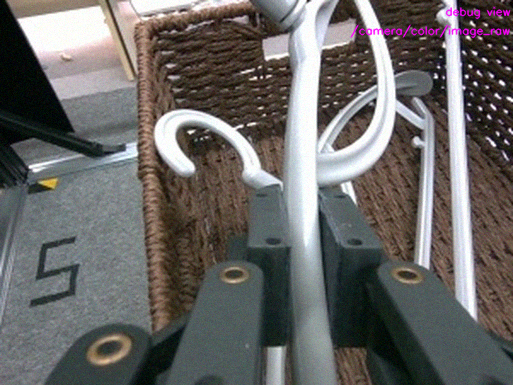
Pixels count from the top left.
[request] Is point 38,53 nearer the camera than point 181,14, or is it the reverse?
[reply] point 181,14
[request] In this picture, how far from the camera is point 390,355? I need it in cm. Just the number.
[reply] 6.6
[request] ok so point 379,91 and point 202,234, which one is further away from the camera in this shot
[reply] point 202,234
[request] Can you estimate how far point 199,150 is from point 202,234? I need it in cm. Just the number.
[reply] 12.8
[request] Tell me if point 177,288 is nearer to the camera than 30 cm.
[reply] yes
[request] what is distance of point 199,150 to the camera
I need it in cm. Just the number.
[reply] 33.9
